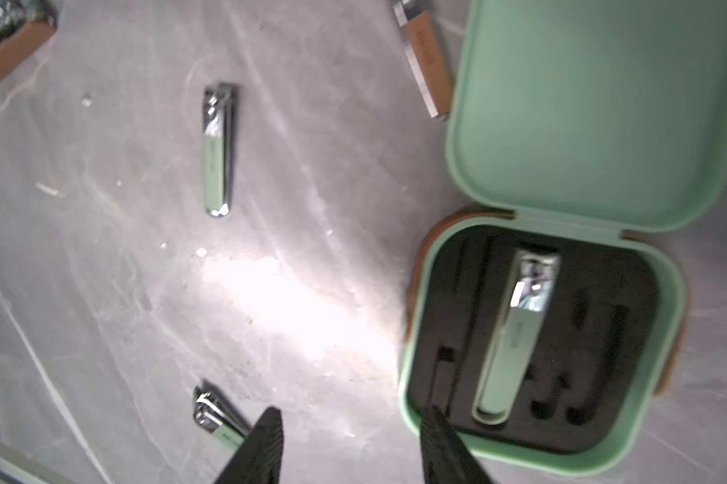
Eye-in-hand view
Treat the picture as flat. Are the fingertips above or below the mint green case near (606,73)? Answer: below
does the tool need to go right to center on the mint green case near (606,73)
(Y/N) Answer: Y
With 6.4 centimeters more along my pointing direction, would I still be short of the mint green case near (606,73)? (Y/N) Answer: Y
